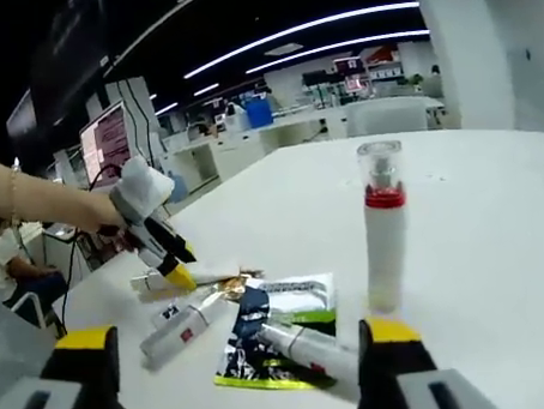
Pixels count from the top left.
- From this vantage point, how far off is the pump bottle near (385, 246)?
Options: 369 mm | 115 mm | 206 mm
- 206 mm
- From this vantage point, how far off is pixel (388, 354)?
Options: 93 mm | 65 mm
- 65 mm
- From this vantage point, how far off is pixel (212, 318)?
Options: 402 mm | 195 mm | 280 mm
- 280 mm
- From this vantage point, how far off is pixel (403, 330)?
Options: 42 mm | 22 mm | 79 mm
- 79 mm
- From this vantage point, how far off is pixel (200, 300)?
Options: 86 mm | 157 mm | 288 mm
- 288 mm
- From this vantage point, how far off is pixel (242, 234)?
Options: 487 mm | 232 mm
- 487 mm
